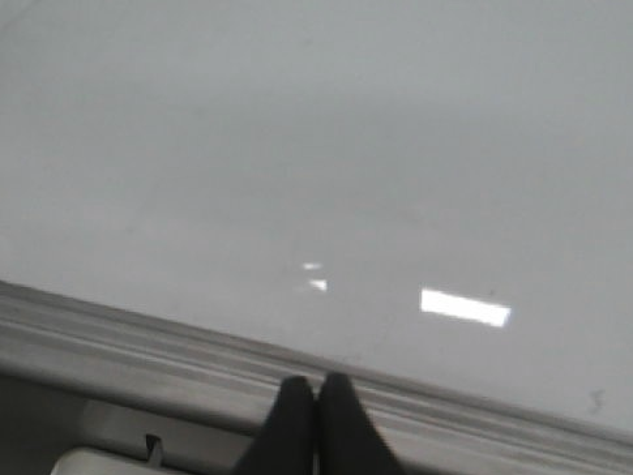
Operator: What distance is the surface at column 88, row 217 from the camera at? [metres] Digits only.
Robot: 0.162
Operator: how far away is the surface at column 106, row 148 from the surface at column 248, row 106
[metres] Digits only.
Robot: 0.037
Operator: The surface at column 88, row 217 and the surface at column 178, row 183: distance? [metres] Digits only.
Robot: 0.024
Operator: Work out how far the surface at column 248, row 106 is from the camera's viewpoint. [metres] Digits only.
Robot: 0.159
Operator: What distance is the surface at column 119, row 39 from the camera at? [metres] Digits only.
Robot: 0.161
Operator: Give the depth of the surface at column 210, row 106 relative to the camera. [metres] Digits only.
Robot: 0.159
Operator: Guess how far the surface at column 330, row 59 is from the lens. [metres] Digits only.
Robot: 0.157
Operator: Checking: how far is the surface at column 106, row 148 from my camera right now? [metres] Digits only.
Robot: 0.161
